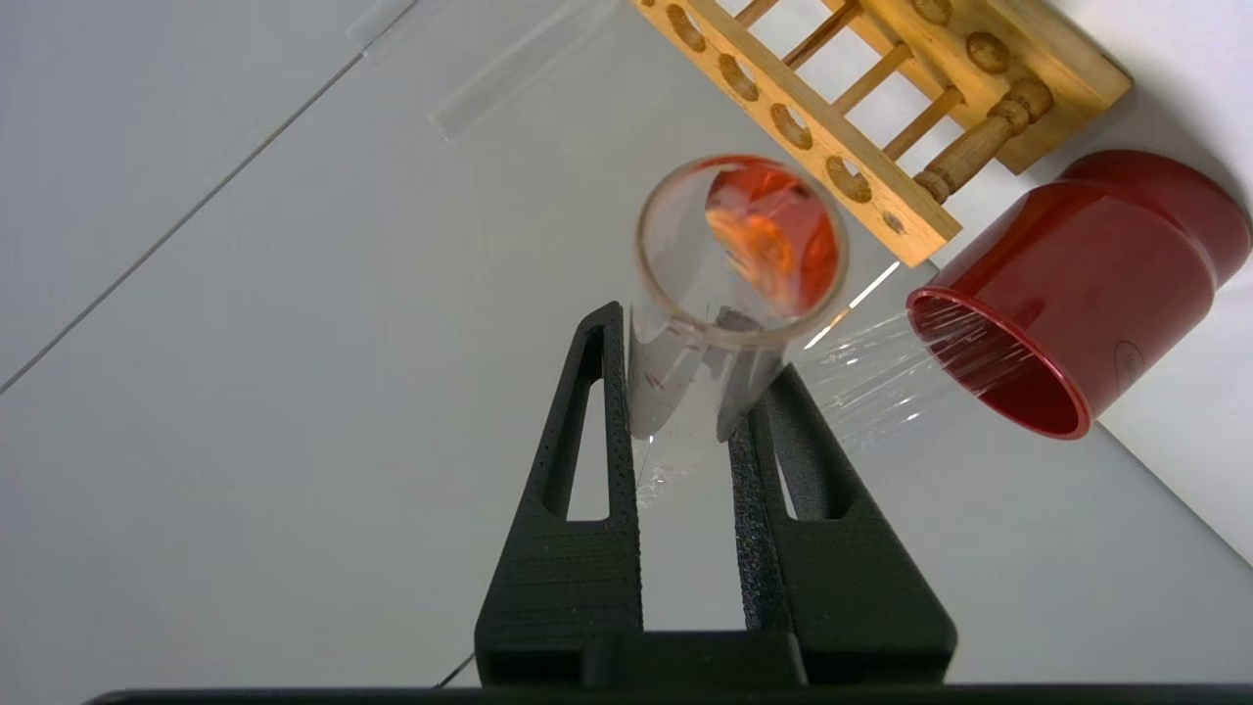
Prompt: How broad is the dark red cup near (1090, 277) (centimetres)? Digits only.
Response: 7.5

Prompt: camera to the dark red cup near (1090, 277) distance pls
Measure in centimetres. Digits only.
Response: 22.1

